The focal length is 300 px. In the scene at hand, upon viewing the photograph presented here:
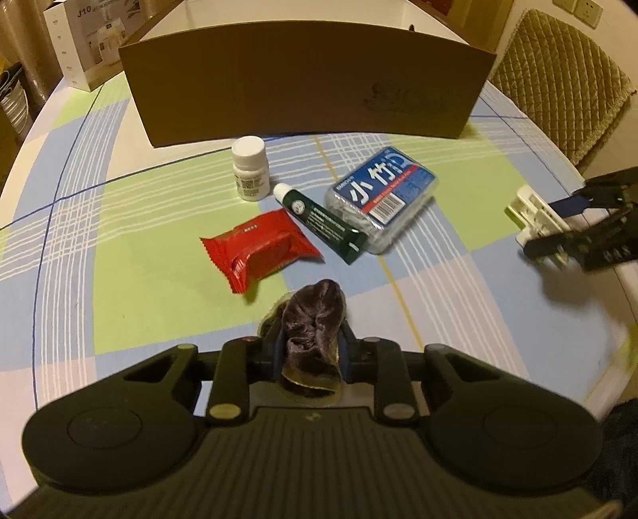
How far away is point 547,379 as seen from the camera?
16.3 centimetres

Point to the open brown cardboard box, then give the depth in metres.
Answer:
[303,92], 0.235 metres

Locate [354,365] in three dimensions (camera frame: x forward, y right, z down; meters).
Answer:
(0.098, 0.014, 0.039)

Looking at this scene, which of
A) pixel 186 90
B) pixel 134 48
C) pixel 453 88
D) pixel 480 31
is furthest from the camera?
pixel 480 31

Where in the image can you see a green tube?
[323, 224]

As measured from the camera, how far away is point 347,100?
248mm

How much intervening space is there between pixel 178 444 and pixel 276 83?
0.839 feet

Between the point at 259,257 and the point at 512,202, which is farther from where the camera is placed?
the point at 512,202

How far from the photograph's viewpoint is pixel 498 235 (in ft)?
0.751

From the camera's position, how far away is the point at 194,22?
0.321 meters

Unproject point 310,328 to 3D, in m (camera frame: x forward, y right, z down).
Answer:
(0.141, -0.001, 0.036)

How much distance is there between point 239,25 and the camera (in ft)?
0.555

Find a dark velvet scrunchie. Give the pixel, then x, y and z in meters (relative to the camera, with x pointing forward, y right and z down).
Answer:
[315,315], at (0.145, 0.001, 0.030)

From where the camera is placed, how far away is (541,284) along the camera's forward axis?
0.206 metres

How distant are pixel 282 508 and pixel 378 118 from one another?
0.301m

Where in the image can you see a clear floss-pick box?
(379, 195)

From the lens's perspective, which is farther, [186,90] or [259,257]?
[186,90]

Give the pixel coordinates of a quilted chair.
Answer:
(567, 80)

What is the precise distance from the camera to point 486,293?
200mm

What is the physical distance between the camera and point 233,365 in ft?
0.270

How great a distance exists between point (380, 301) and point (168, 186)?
200mm

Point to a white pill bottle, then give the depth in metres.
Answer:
[251, 168], 0.205 metres

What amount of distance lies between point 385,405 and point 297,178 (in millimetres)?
212
